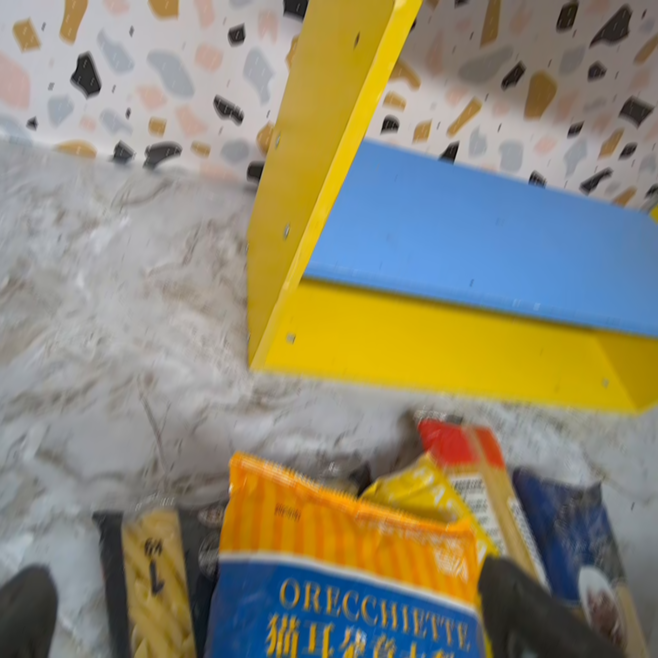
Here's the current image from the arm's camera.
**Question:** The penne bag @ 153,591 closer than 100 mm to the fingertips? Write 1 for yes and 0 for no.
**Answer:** 0

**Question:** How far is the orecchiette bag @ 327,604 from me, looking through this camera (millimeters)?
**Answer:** 226 mm

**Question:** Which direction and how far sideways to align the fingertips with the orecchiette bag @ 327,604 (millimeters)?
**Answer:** right by 32 mm

